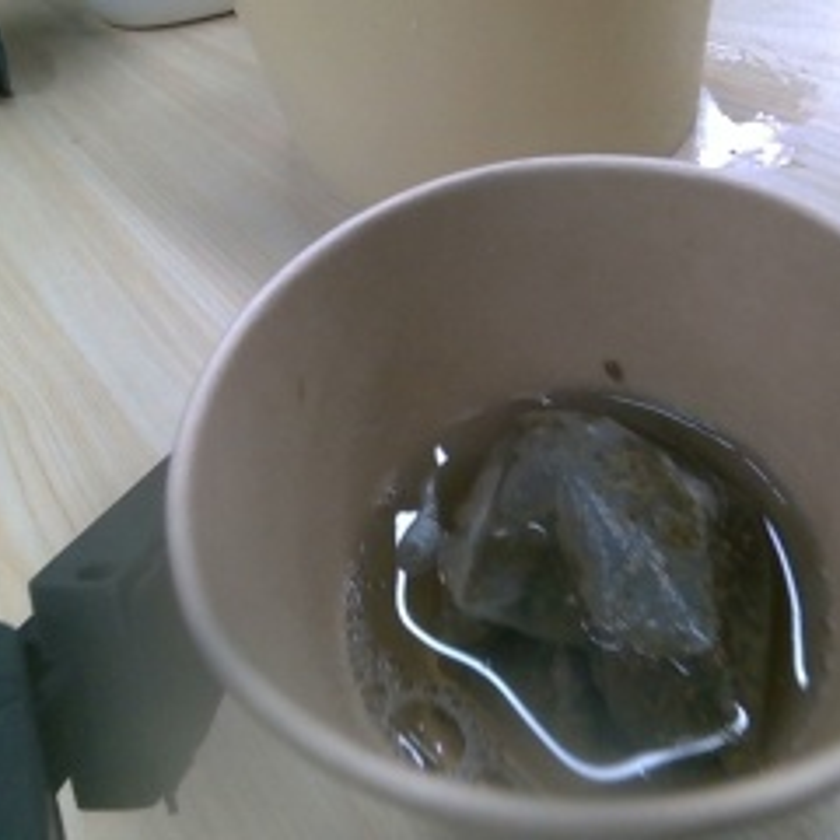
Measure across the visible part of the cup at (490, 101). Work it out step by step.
Real size: about 12.4 cm
Endpoints: (278, 101), (698, 101)
Apparent size = 698 - 278 = 420 px
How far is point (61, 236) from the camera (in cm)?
24.3
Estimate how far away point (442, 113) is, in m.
0.19
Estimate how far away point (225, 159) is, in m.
0.26
